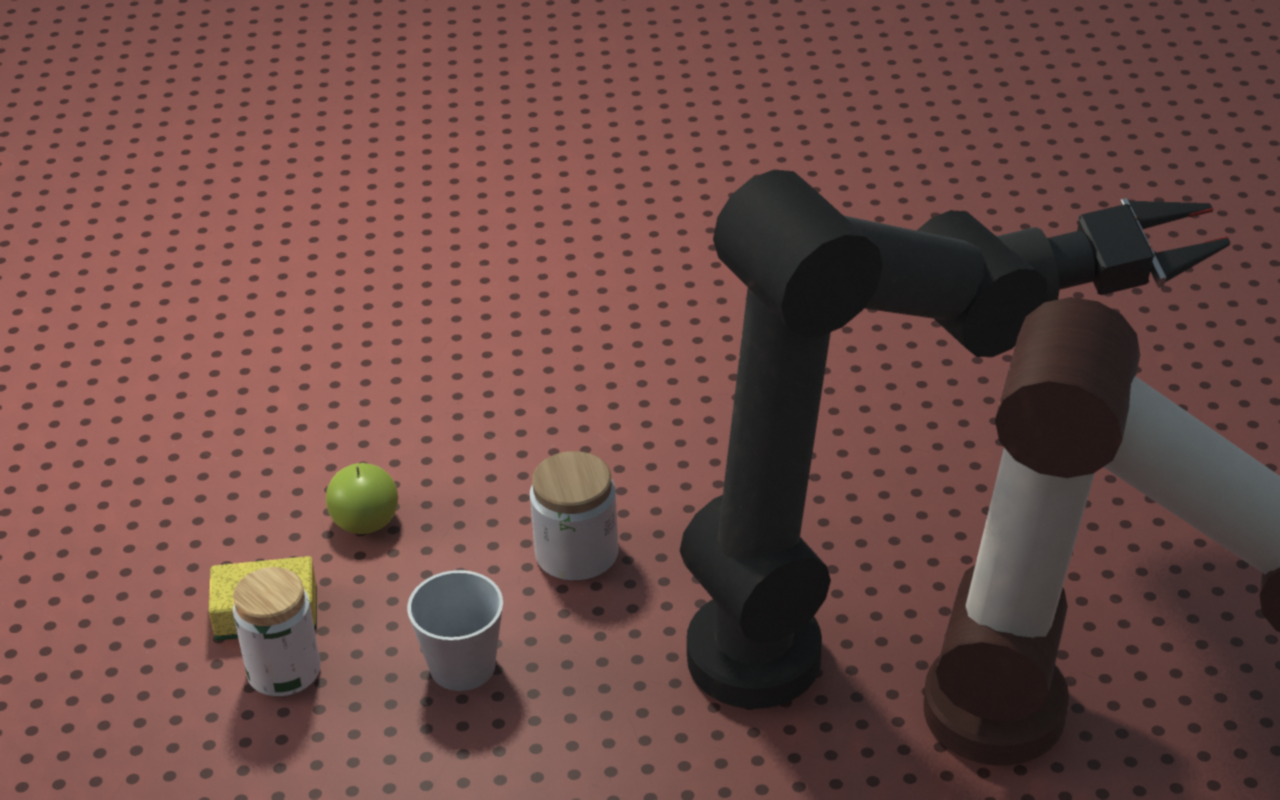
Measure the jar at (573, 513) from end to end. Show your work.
True span: about 12.3 cm
Edges: (570, 451), (577, 579)
Apparent span = sqrt((577 - 570)^2 + (579 - 451)^2) = 128 px
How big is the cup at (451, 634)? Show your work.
True span: about 10.8 cm
Edges: (445, 687), (459, 570)
Apparent span = sqrt((459 - 445)^2 + (687 - 570)^2) = 118 px
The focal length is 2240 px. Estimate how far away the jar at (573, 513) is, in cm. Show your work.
Distance from the camera = focal length * true span / apparent span = 2240 * 12.3 / 128 = 215.2 cm
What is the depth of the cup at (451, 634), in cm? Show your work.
Distance from the camera = focal length * true span / apparent span = 2240 * 10.8 / 118 = 205.0 cm
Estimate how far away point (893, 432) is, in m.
2.304
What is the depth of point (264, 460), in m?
2.300
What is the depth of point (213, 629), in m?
2.101
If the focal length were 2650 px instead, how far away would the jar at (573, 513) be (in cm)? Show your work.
Distance from the camera = focal length * true span / apparent span = 2650 * 12.3 / 128 = 254.6 cm
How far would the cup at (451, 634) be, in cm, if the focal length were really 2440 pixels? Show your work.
Distance from the camera = focal length * true span / apparent span = 2440 * 10.8 / 118 = 223.3 cm
